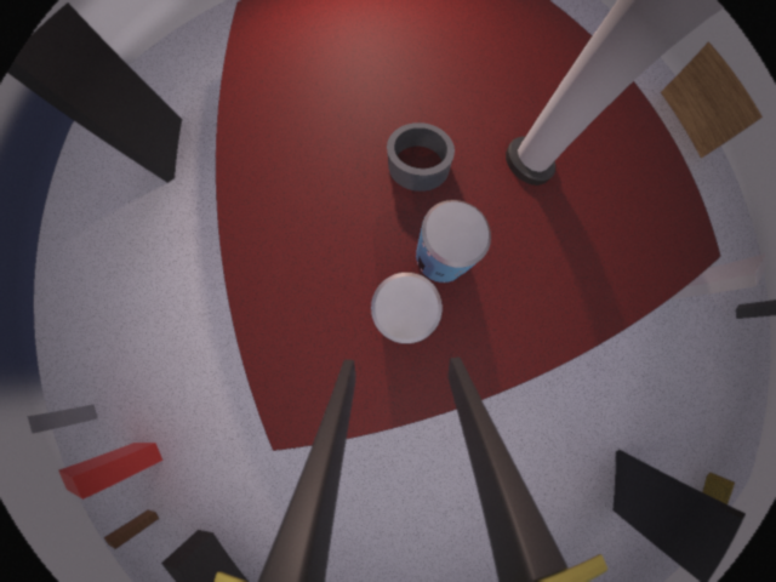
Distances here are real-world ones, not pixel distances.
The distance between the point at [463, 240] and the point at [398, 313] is 0.099m.
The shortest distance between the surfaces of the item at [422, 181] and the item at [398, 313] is 0.148m.
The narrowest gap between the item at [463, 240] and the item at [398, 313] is 0.024m.
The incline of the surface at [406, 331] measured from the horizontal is 0 deg.
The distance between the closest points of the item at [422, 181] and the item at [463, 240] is 0.068m.
